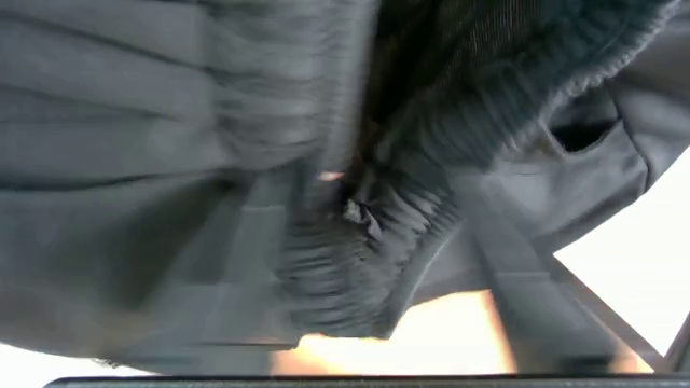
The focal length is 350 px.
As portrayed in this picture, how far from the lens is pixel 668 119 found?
0.664 ft
